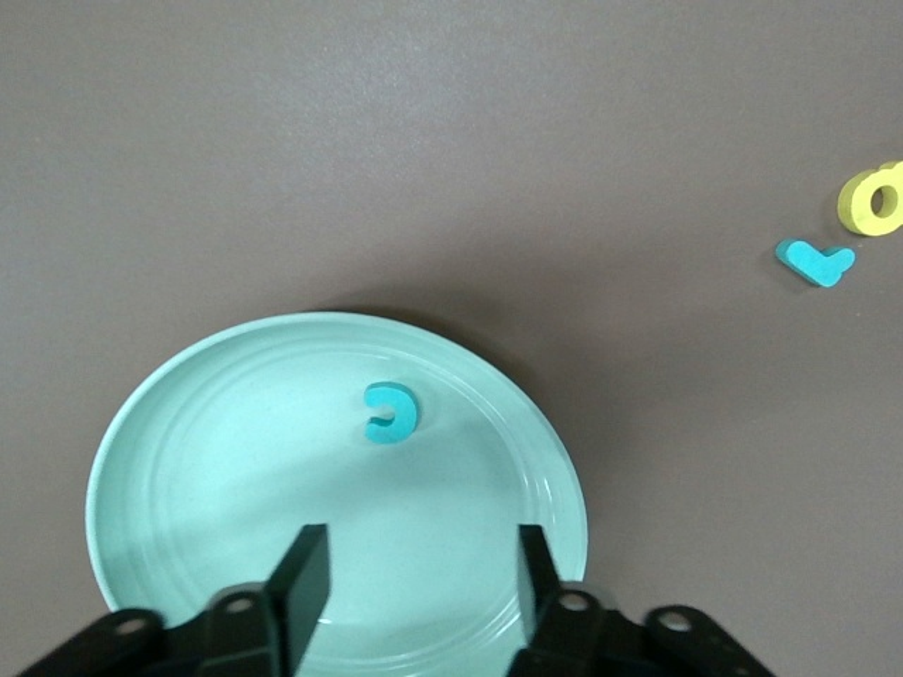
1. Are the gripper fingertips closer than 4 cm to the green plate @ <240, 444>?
No.
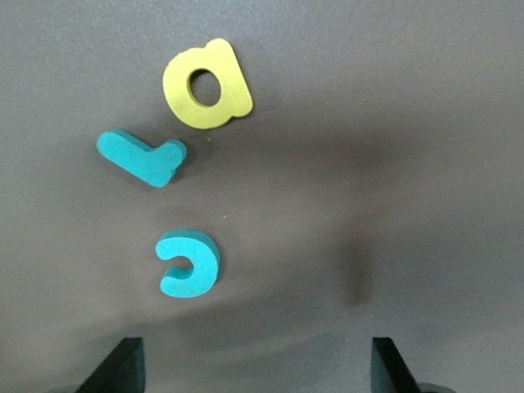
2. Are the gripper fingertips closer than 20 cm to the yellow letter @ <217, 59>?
Yes.
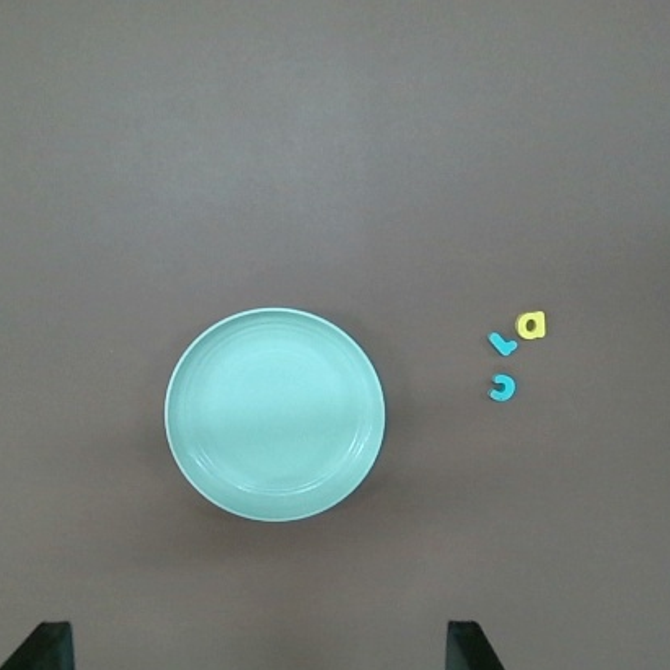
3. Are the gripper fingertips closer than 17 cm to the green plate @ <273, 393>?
No.
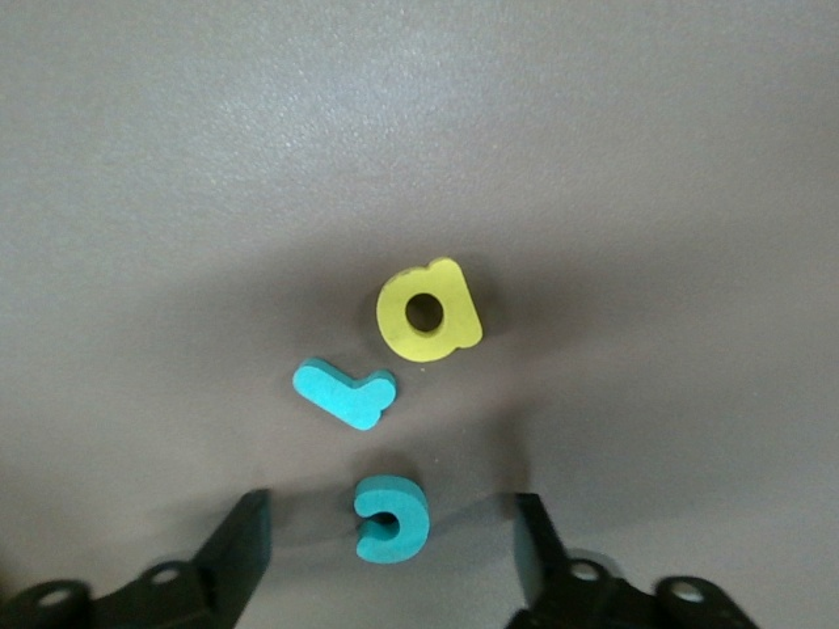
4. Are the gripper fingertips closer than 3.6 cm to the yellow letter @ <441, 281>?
No.
